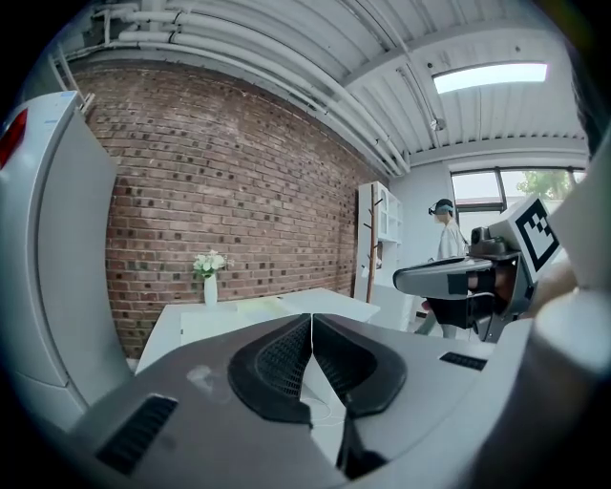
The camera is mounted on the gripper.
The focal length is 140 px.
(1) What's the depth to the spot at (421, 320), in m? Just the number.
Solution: 1.811
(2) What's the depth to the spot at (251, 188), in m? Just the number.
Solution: 0.934
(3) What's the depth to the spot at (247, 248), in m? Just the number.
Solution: 0.931
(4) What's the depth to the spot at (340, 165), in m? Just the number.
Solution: 1.571
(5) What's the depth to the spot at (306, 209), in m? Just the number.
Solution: 1.255
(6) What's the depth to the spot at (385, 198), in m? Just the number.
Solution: 1.645
